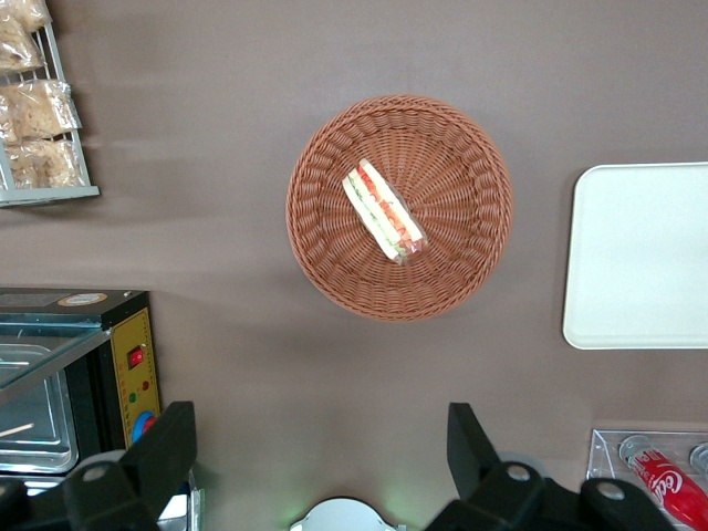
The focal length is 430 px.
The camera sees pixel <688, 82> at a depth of 54.8 cm.
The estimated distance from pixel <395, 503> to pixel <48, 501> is 72.3 cm.
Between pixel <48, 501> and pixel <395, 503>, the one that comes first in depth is pixel <48, 501>.
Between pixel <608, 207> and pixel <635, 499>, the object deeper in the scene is pixel <608, 207>.
